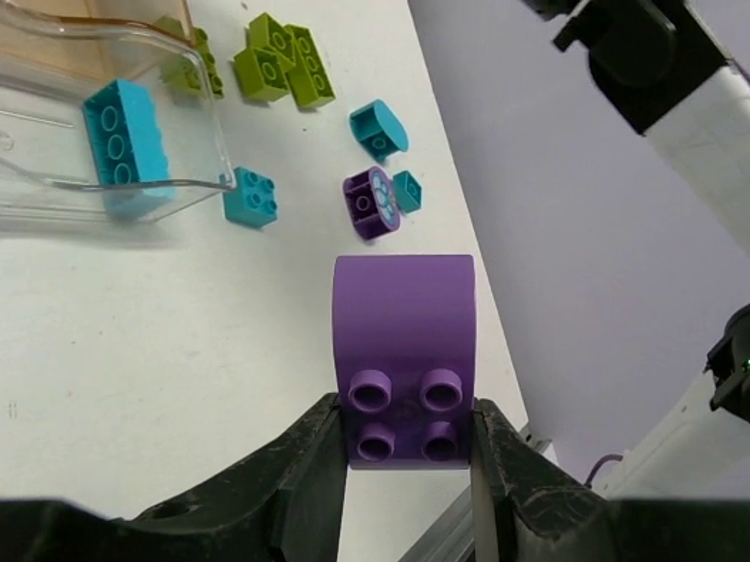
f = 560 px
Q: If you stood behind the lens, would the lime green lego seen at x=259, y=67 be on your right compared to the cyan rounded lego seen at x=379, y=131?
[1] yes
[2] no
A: [2] no
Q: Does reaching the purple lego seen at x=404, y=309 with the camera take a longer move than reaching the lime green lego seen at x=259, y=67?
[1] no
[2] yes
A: [1] no
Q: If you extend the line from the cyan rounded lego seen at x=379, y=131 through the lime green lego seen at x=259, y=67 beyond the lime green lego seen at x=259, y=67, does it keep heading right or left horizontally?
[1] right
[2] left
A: [2] left
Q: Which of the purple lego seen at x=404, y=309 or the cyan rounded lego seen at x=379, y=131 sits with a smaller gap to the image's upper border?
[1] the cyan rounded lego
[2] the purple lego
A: [1] the cyan rounded lego
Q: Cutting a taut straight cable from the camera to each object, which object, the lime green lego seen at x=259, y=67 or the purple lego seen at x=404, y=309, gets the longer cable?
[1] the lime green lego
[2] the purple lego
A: [1] the lime green lego
